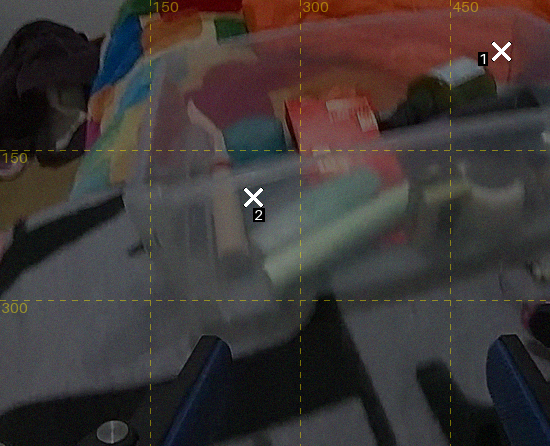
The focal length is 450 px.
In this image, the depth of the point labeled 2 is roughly one hundred fifty-four millimetres.
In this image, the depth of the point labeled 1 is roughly two hundred ninety millimetres.
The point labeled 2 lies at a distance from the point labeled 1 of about two hundred fifty-four millimetres.
